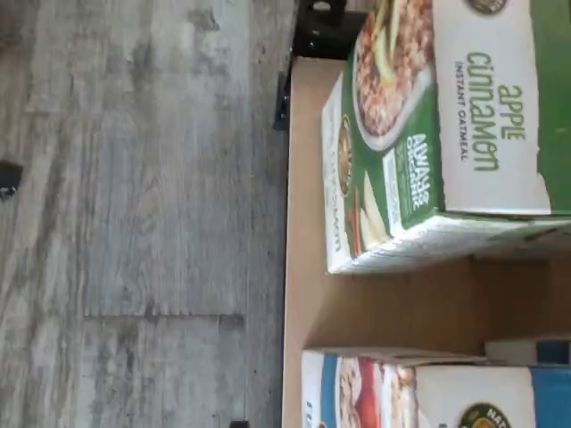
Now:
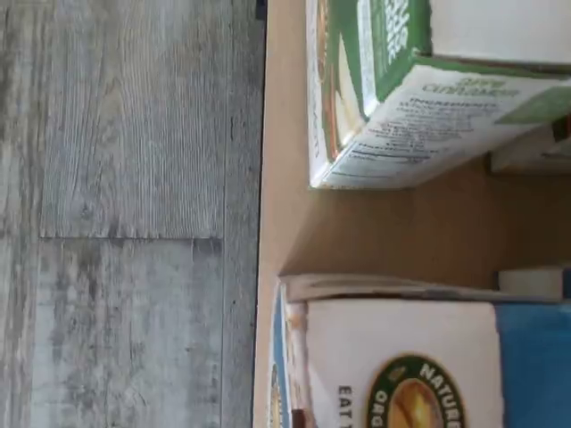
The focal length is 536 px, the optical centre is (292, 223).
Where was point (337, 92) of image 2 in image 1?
[362, 210]
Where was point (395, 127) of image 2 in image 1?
[412, 242]
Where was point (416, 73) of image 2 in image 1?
[434, 219]
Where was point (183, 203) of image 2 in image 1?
[210, 284]
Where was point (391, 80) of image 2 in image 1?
[415, 220]
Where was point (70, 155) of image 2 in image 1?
[113, 243]
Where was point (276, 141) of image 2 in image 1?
[298, 235]
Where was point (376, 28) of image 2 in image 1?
[402, 183]
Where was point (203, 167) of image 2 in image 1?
[228, 252]
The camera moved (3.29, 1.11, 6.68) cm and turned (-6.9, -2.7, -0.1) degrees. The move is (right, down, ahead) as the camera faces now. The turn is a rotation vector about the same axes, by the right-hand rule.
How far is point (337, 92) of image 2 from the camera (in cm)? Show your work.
Same point in image 1: (362, 210)
Lens distortion: small
Without the rotation = (362, 210) rotated by (6.9, 2.7, 0.1) degrees = (389, 145)
Parallax in y = 145 - 92 = 53 px
Pixels from centre = 145 - 223 = -78 px
Depth = (focal length * move down - pixels from centre * move ahead) / parallax = (536 * 1.11 - (-78) * 6.68) / 53 = (594.96 - (-521.04)) / 53 = 1116 / 53 = 21.1 cm
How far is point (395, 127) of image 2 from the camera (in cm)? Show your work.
Same point in image 1: (412, 242)
Lens distortion: small
Without the rotation = (412, 242) rotated by (6.9, 2.7, 0.1) degrees = (439, 177)
Parallax in y = 177 - 127 = 50 px
Pixels from centre = 177 - 223 = -46 px
Depth = (focal length * move down - pixels from centre * move ahead) / parallax = (536 * 1.11 - (-46) * 6.68) / 50 = (594.96 - (-307.28)) / 50 = 902.24 / 50 = 18.0 cm
